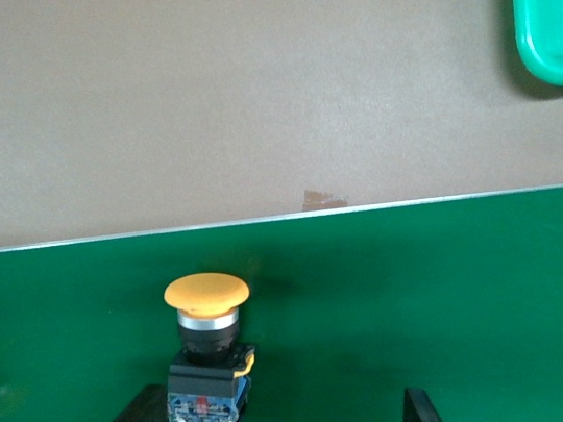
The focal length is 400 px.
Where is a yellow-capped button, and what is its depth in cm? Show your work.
Position in the image: (204, 294)
Endpoints: (164, 295), (248, 295)
Span in the image = 248 - 164 = 84 px
Physical span ≈ 3.9 cm
Distance from the camera = focal length × physical span / span in the image = 400 × 3.9 / 84 = 18.6 cm
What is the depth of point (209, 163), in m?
0.270
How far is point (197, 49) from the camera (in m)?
0.259
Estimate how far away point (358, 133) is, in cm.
26.2
